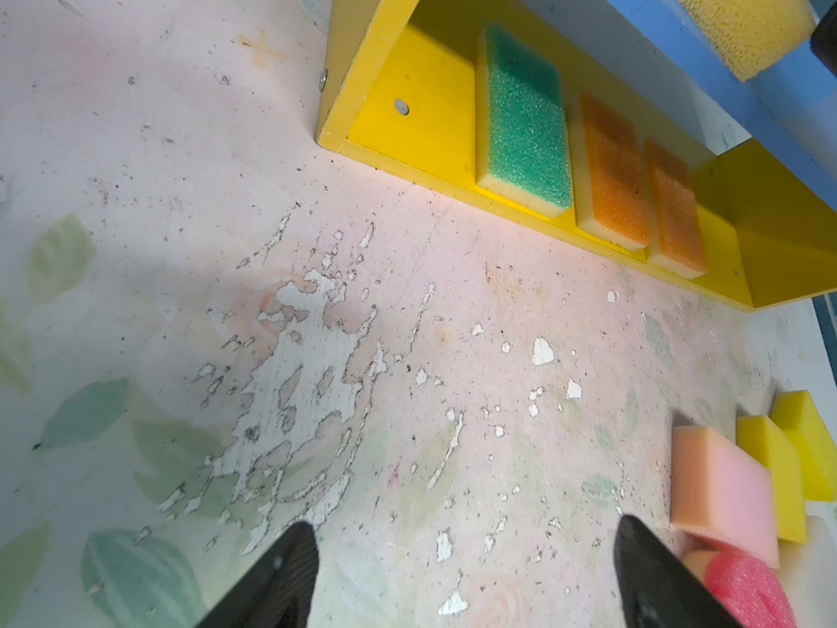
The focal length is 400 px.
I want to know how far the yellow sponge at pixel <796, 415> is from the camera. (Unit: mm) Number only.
427
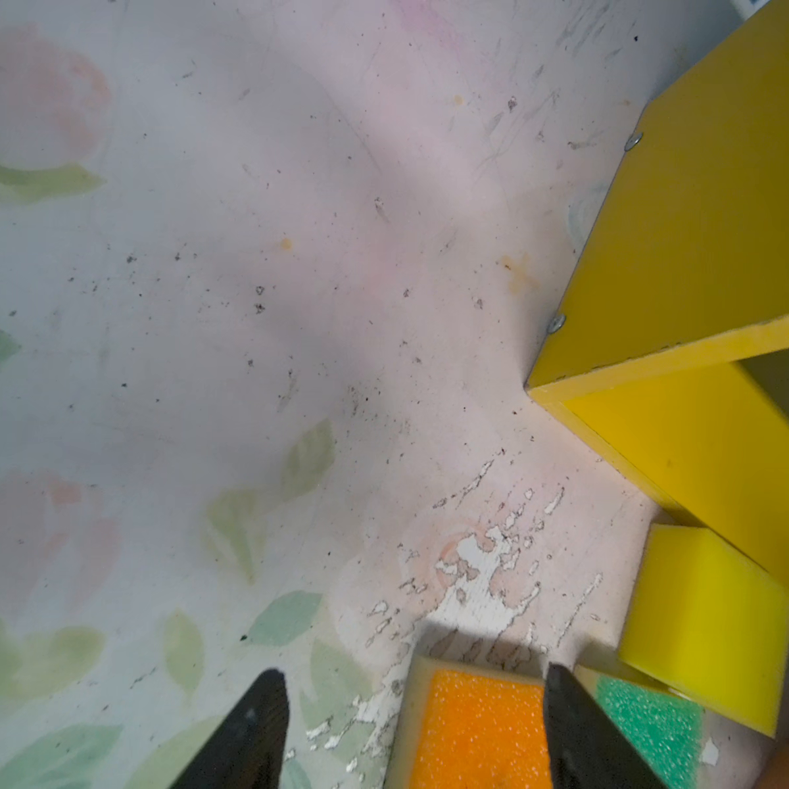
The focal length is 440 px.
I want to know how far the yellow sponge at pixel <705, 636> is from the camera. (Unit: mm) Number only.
199
